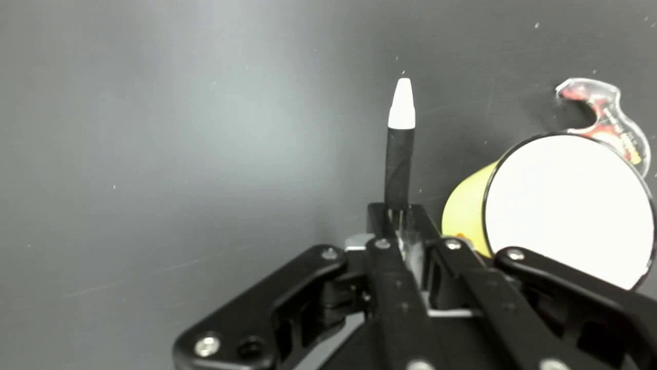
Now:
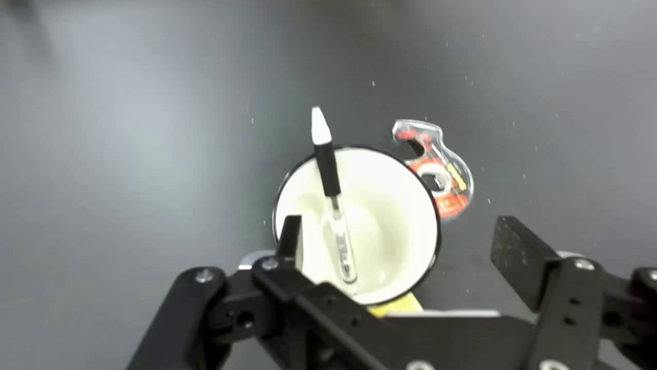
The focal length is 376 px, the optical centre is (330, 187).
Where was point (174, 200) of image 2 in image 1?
[333, 160]
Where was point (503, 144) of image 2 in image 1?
out of view
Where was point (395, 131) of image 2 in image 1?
[560, 89]
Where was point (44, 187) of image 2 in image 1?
[209, 142]
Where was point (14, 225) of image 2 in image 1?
[189, 180]
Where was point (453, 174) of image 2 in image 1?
[626, 145]
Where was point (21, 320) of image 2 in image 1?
[211, 269]
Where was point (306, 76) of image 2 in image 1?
[460, 17]
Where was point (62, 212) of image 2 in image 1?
[230, 168]
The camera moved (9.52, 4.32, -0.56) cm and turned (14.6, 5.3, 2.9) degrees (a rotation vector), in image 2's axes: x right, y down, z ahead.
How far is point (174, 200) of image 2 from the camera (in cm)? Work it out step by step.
Same point in image 1: (333, 160)
Lens distortion: small
Corrected for the turn = (333, 160) rotated by (-14.6, -5.3, -2.9) degrees = (299, 258)
Parallax in x = 299 - 174 = 125 px
Pixels from centre = 299 - 330 = -31 px
Depth = (focal length * move right - pixels from centre * move ahead) / parallax = (376 * 9.52 - (-31) * (-0.56)) / 125 = (3579.52 - 17.36) / 125 = 3562.16 / 125 = 28.5 cm
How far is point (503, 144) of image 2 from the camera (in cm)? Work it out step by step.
Same point in image 1: out of view, so can't triangulate
Depth by eye ~ 34.5 cm
